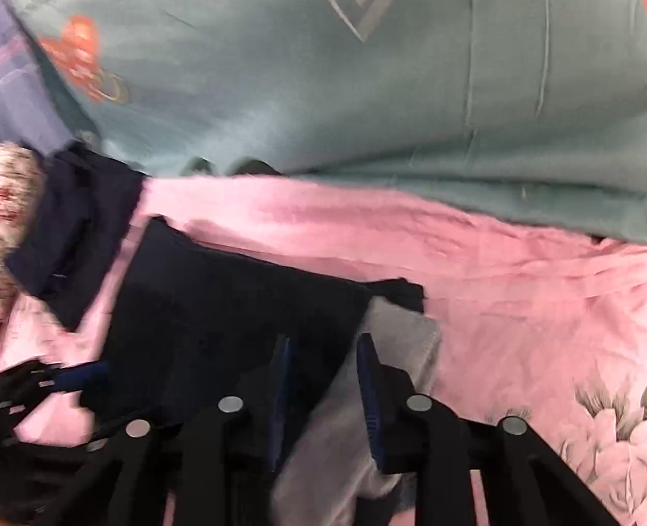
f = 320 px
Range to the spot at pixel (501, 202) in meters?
0.216 meters
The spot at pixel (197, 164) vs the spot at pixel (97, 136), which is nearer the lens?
the spot at pixel (197, 164)
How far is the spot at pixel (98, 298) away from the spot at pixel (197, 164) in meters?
0.191 meters
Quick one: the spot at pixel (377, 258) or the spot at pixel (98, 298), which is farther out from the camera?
the spot at pixel (98, 298)
